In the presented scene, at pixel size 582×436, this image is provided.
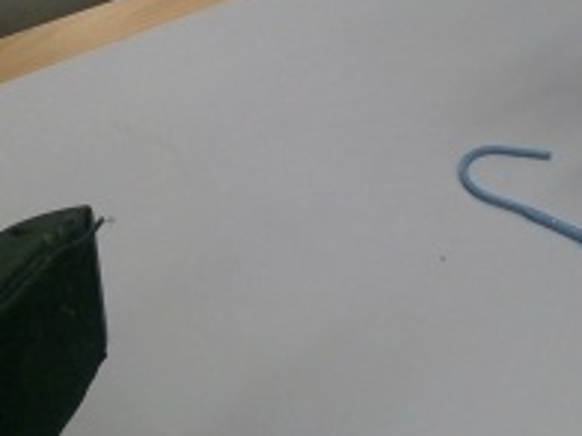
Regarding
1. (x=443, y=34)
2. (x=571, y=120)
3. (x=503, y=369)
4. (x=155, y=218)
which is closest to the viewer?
(x=503, y=369)

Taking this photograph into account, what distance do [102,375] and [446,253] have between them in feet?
0.561

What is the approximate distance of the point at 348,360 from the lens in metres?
0.281

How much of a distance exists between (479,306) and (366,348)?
5.9 cm

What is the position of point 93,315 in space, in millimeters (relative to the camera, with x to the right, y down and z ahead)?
(-27, 13, 91)

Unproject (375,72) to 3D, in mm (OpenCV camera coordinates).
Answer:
(58, -100, 436)

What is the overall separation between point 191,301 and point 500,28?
32.5 cm

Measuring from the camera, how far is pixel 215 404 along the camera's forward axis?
267mm

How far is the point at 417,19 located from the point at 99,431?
372mm

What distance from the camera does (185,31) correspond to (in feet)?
1.564

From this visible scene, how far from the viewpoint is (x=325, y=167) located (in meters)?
0.369

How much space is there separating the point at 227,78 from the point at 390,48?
12.1 cm

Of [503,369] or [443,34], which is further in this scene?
[443,34]

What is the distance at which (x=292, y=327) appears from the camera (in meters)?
0.293

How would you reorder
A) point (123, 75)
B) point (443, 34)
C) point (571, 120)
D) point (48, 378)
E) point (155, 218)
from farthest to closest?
point (443, 34) > point (123, 75) > point (571, 120) > point (155, 218) > point (48, 378)

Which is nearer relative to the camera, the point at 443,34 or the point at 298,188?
the point at 298,188

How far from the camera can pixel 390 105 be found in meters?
0.411

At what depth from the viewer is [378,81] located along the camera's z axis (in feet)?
1.406

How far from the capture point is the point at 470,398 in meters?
0.266

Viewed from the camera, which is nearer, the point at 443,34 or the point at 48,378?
the point at 48,378

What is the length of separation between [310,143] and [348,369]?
0.153 metres

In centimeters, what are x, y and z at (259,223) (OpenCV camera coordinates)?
(-1.6, 0.3, 33.8)

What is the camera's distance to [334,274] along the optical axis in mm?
314
